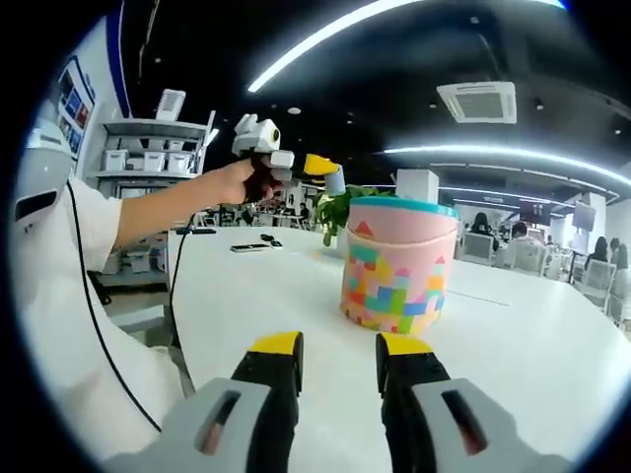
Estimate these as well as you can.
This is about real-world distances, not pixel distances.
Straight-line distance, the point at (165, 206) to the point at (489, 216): 661.4 centimeters.
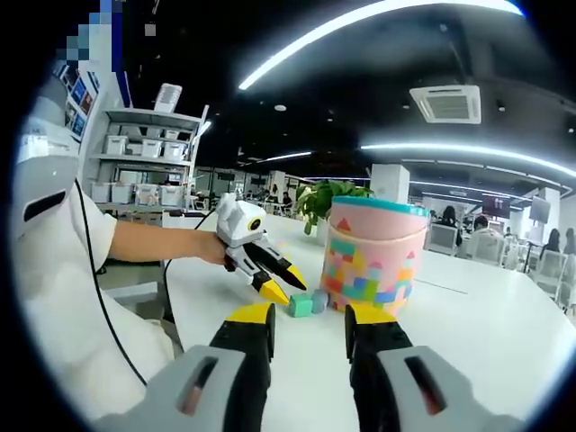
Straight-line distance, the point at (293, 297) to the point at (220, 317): 12.2 centimeters.
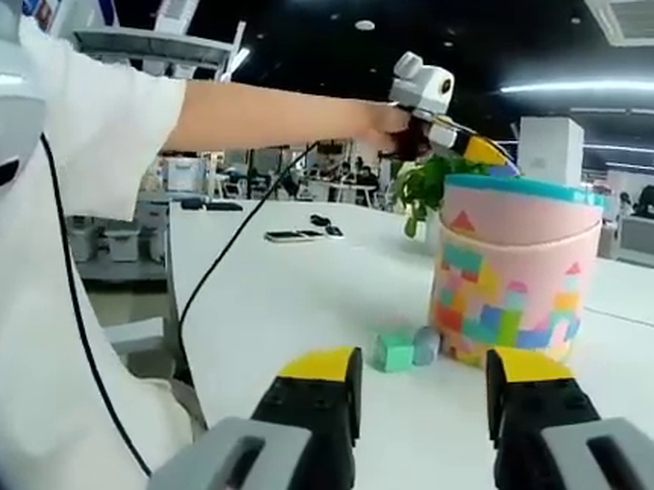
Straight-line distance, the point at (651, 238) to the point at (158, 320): 291.0 centimeters.
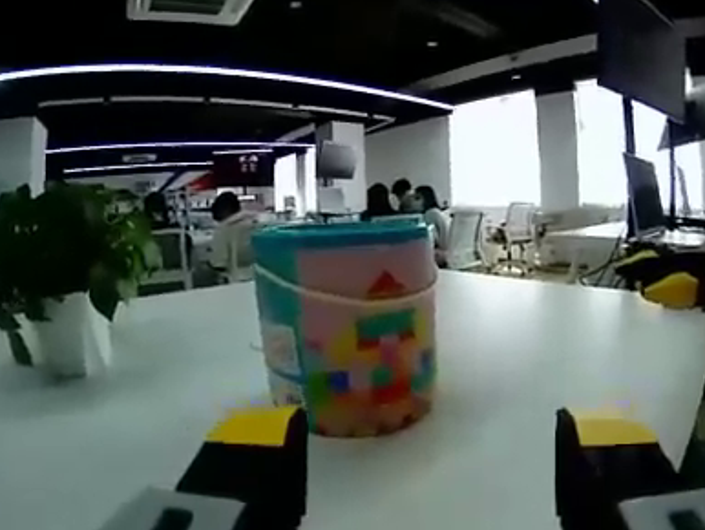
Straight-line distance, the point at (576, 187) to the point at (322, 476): 504.7 centimeters.
